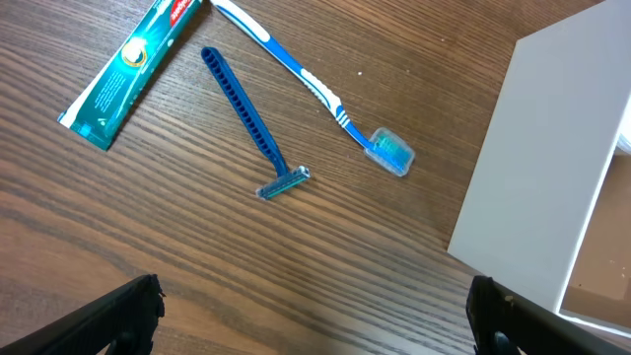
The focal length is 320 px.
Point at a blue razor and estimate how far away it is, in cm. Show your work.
Pixel: (290, 178)
Edges: (213, 49), (286, 190)
Apparent span = √((286 − 213)² + (190 − 49)²) = 159 px
Real span ≈ 11.0 cm
Depth = focal length × real span ÷ apparent span = 320 × 11.0 ÷ 159 = 22.1 cm
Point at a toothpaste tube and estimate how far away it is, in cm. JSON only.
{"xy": [95, 113], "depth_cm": 21.4}
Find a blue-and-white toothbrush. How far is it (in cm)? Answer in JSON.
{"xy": [388, 151], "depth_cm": 23.5}
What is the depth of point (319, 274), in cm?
25.2
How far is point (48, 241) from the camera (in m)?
0.23
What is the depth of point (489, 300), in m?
0.08
